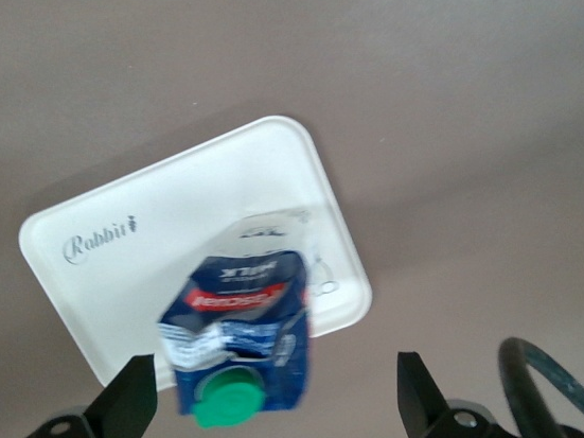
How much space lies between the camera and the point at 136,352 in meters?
0.44

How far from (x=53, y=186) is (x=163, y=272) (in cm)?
13.3

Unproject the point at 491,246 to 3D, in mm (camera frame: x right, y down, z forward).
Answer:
(194, 27, 393)

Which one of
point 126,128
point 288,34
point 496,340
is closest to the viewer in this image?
point 288,34

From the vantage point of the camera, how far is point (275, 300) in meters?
0.23

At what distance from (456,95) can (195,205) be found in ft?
0.84

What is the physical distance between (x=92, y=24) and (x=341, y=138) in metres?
0.24

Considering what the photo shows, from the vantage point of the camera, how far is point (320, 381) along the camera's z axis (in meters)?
0.45

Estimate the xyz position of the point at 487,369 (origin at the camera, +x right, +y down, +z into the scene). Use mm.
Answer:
(207, 160, 429)

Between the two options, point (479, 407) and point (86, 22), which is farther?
point (479, 407)

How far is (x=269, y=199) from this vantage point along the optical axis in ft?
1.26

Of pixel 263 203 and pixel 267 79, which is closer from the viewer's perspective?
pixel 267 79

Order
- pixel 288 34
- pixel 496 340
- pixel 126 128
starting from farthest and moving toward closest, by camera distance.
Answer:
1. pixel 496 340
2. pixel 126 128
3. pixel 288 34

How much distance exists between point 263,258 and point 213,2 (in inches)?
8.95

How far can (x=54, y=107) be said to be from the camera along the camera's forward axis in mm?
378

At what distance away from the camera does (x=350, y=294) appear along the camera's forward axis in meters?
0.41

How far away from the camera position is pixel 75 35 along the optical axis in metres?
0.36

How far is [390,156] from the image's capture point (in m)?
0.38

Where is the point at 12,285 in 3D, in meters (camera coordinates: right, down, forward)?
(-0.288, 0.069, 0.428)

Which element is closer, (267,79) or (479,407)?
(267,79)

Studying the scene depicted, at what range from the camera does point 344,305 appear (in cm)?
41.0

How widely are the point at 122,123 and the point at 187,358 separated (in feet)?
0.84

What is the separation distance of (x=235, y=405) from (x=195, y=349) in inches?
1.32
